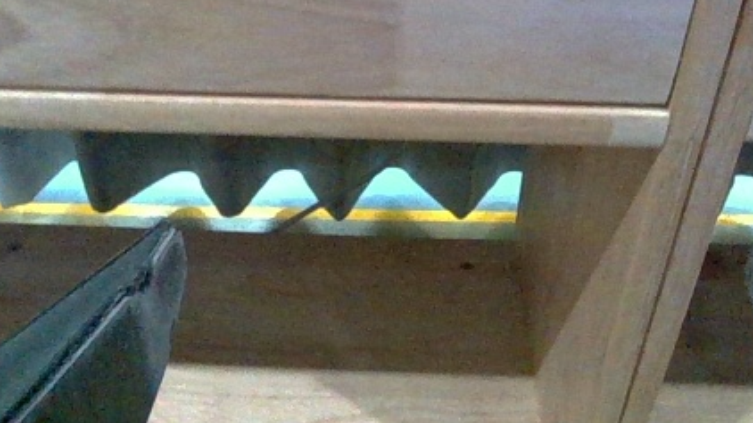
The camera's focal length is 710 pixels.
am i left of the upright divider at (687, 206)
Yes.
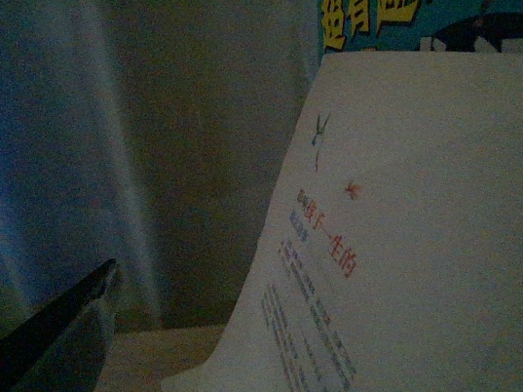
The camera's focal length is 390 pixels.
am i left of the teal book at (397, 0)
Yes.
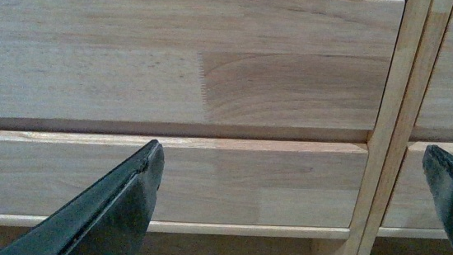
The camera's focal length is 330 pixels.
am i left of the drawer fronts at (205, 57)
No.
